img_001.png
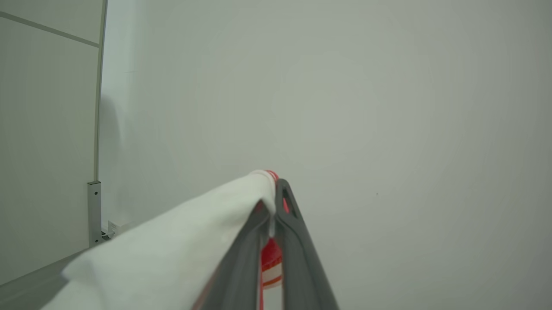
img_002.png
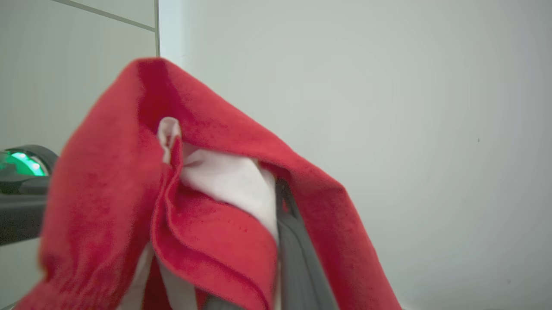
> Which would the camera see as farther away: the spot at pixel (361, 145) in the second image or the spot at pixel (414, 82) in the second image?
spot at pixel (361, 145) in the second image
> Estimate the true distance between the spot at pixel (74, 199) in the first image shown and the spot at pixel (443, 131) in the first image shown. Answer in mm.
1225
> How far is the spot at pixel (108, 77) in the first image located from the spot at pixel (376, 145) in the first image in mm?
1114
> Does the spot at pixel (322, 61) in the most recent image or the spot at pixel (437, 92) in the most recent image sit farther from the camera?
spot at pixel (322, 61) in the most recent image
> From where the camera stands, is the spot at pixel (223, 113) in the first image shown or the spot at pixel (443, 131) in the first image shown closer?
spot at pixel (443, 131) in the first image shown
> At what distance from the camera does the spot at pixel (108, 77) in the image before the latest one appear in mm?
902
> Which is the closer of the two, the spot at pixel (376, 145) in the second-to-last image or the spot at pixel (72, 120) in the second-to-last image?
spot at pixel (376, 145) in the second-to-last image
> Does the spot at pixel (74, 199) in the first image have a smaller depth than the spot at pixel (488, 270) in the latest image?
no
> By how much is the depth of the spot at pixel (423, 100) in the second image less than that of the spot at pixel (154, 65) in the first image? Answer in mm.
292
